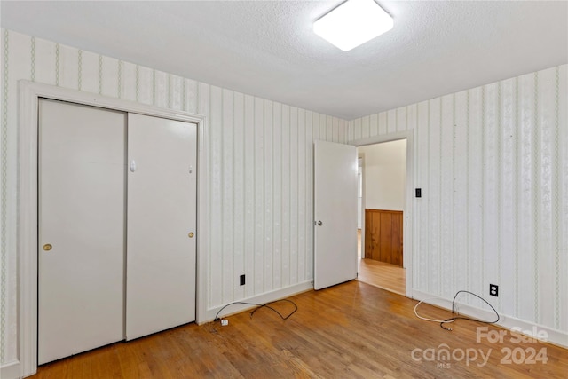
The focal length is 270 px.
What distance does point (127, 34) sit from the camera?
185 cm

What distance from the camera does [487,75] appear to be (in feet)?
8.01

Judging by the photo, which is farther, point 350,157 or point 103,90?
point 350,157

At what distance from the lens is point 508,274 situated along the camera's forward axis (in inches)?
100

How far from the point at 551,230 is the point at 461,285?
0.95 m

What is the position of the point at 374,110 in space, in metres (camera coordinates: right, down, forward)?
(1.17, -1.02, 3.54)

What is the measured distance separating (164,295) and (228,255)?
678mm

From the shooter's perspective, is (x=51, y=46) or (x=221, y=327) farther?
(x=221, y=327)

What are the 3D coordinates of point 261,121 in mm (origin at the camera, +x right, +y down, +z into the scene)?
(-254, -768, 3088)

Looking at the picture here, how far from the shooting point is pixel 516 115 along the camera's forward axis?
2.49 metres

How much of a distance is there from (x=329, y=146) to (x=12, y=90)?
3.02m

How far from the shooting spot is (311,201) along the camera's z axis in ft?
11.8

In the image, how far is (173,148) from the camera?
2.51 metres

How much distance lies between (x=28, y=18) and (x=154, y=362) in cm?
244

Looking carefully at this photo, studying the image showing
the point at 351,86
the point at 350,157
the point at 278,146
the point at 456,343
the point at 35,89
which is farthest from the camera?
the point at 350,157

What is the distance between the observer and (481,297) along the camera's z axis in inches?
107

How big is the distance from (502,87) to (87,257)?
153 inches

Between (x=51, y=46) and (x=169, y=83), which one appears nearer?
(x=51, y=46)

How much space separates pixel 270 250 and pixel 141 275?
1.35 meters

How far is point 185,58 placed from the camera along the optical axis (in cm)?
217

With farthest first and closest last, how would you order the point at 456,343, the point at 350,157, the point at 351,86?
the point at 350,157 → the point at 351,86 → the point at 456,343

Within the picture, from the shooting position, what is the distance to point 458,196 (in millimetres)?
2885

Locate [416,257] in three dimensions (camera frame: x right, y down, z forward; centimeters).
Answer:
(156, 80, 323)
